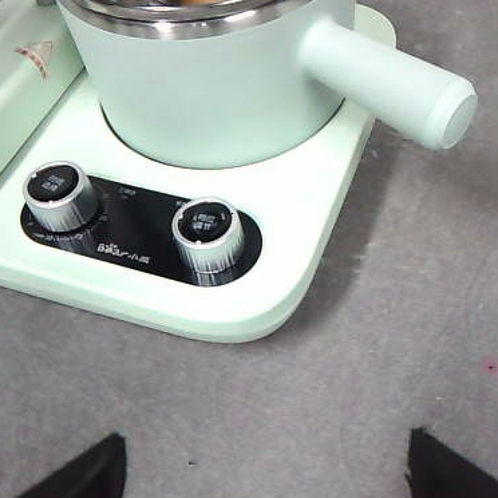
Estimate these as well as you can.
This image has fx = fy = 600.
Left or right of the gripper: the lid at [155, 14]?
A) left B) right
A) left
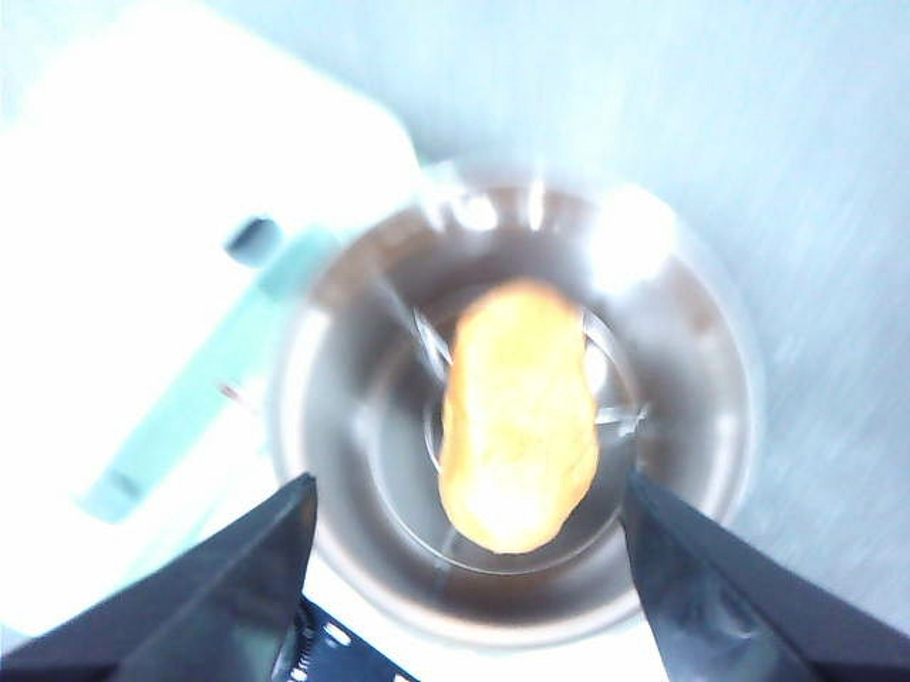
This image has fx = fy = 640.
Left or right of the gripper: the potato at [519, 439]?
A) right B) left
A) right
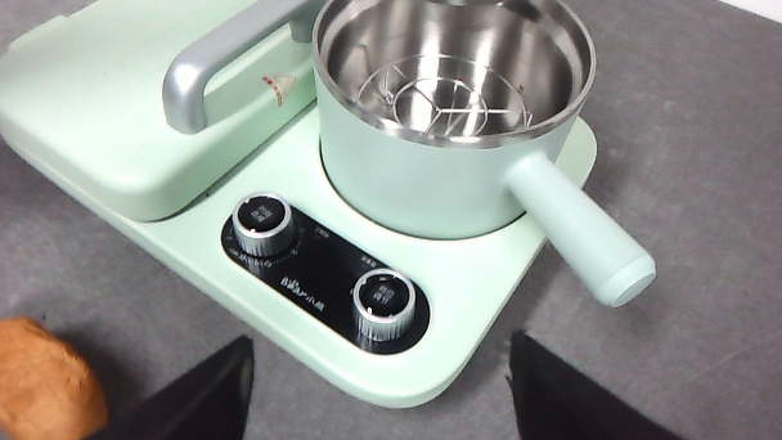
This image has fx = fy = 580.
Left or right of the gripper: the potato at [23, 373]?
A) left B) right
A) left
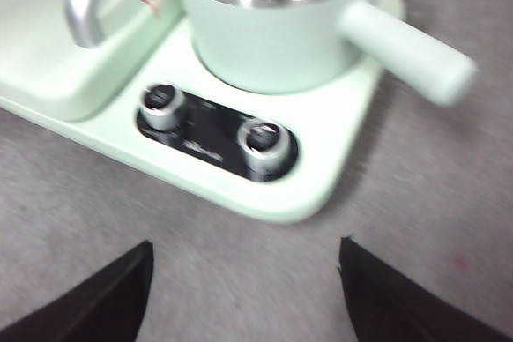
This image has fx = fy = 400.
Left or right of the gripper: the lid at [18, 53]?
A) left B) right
A) left
